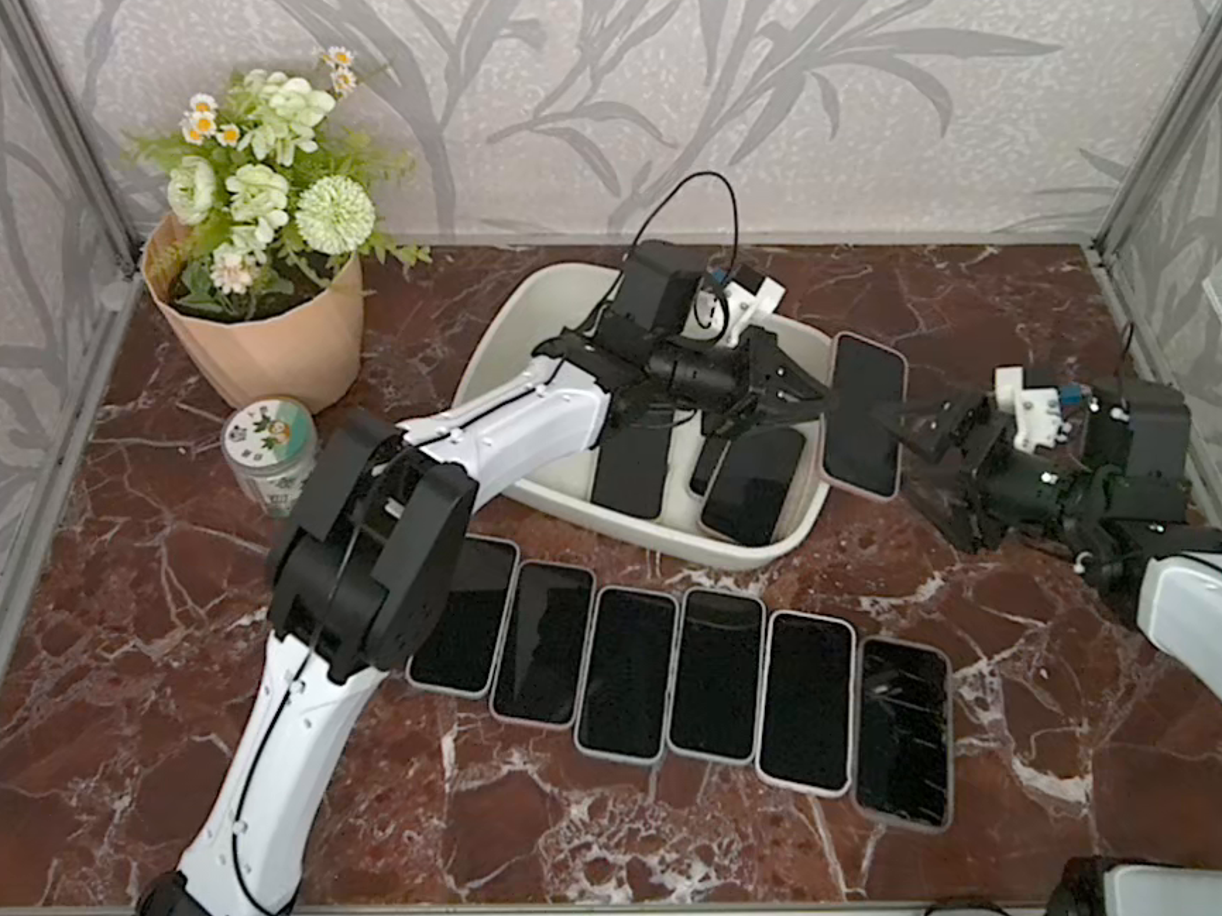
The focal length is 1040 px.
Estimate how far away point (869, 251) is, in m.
1.237
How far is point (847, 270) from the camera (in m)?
1.209
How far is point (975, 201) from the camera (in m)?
1.239
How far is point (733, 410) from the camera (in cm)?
85.0
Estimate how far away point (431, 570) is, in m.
0.583
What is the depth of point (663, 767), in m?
0.850
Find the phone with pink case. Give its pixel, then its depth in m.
(543, 642), 0.572 m
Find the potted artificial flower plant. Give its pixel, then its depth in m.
(256, 270), 0.949 m
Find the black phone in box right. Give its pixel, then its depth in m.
(748, 494), 1.163 m
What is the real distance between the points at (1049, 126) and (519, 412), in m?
0.786
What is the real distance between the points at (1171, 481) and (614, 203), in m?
0.696
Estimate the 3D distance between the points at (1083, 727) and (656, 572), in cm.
37.8
